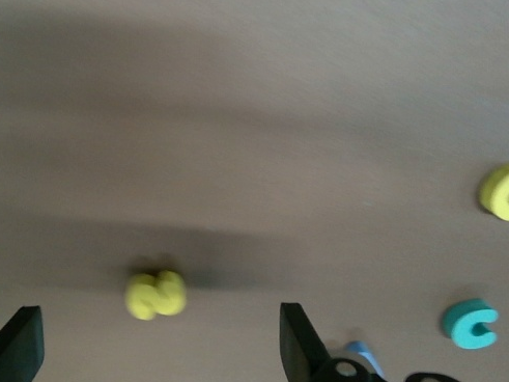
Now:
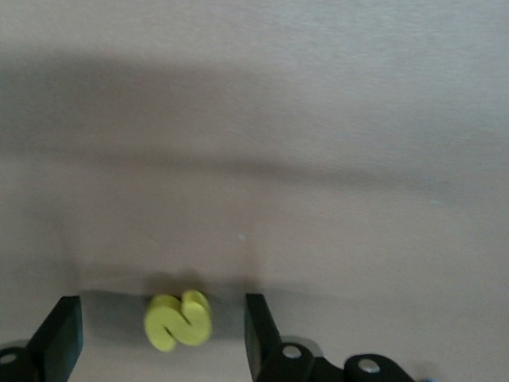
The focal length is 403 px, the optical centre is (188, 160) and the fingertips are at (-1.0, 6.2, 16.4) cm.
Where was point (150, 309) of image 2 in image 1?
[129, 286]
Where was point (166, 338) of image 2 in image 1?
[144, 309]
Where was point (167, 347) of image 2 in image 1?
[145, 316]
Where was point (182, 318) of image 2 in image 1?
[160, 293]
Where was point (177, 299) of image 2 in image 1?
[154, 276]
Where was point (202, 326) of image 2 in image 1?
[178, 300]
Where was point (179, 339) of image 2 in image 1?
[157, 311]
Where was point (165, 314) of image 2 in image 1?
[143, 290]
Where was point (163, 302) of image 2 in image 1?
[140, 280]
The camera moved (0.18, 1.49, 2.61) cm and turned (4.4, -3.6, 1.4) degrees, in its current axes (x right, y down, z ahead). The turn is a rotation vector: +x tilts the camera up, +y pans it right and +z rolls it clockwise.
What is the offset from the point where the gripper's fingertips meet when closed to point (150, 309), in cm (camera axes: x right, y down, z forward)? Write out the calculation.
Match in image 1: (129, 286)
Lens distortion: small
With the camera's turn undone = (129, 286) rotated by (-4.4, 3.6, -1.4) degrees = (157, 321)
Disparity in y = 321 - 309 = 12 px
Pixels from centre = 321 - 160 = 161 px
Depth = (focal length * move down - pixels from centre * move ahead) / disparity = (403 * 1.49 - 161 * 2.61) / 12 = (600.47 - 420.21) / 12 = 180.26 / 12 = 15.0 cm
Right of the camera = (x - centre x) * depth / focal length = (150 - 188) * 15.0 / 403 = -1.4 cm
Down from the camera = (y - centre y) * depth / focal length = (309 - 160) * 15.0 / 403 = 5.5 cm
From the fingertips = (right, down, depth) - fingertips = (-1.4, 5.5, 15.0) - (-1.0, 6.2, 16.4) = (-0.4, -0.7, -1.4) cm
Between the fingers? yes
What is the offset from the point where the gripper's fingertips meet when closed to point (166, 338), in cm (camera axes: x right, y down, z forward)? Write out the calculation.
Match in image 1: (144, 309)
Lens distortion: small
With the camera's turn undone = (144, 309) rotated by (-4.4, 3.6, -1.4) degrees = (173, 345)
Disparity in x = 173 - 166 = 7 px, too small to triangulate
Depth ≈ 15.1 cm
Right of the camera = (x - centre x) * depth / focal length = (166 - 188) * 15.1 / 403 = -0.8 cm
Down from the camera = (y - centre y) * depth / focal length = (338 - 160) * 15.1 / 403 = 6.7 cm
From the fingertips = (right, down, depth) - fingertips = (-0.8, 6.7, 15.1) - (-1.0, 6.2, 16.4) = (0.2, 0.5, -1.3) cm
Between the fingers? yes
